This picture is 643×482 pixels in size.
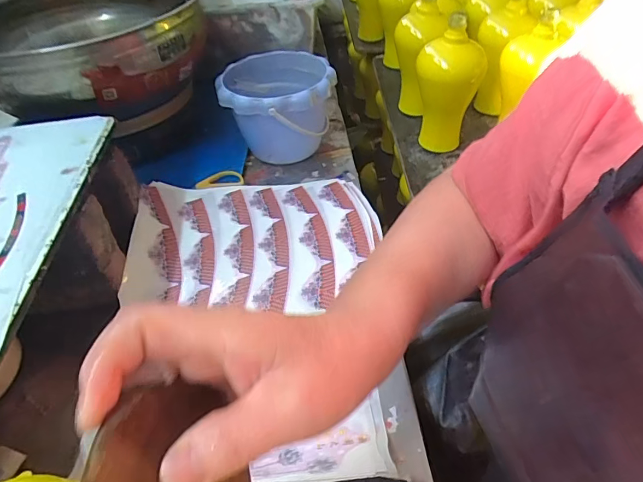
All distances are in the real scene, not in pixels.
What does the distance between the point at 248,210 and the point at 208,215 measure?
0.052 metres

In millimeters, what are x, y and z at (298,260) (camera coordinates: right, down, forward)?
(-26, 22, 487)

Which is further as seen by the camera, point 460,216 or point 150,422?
point 460,216

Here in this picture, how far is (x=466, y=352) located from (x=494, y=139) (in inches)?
8.22

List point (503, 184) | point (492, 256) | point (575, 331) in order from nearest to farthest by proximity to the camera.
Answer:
point (575, 331) → point (503, 184) → point (492, 256)

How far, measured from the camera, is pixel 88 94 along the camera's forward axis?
19.48 inches

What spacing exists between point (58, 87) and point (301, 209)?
1.008ft

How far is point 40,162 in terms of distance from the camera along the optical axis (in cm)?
41.9

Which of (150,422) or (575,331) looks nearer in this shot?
(150,422)

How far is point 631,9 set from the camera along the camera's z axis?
19.8 centimetres

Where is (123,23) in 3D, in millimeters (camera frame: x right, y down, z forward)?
(-294, -324, 644)

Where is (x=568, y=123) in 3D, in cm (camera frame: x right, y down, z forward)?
(12.9, -6.2, 22.6)

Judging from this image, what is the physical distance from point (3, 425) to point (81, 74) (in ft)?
1.168

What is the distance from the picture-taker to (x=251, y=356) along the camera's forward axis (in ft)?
0.597

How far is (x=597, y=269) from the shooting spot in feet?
0.619

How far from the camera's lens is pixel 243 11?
743 mm

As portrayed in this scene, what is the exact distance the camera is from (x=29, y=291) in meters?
0.313

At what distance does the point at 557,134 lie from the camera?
234mm

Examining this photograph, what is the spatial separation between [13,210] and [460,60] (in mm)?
613

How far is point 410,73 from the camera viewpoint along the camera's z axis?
0.833 metres

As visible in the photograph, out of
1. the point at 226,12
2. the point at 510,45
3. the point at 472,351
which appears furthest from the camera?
the point at 226,12

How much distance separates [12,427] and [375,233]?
0.398m
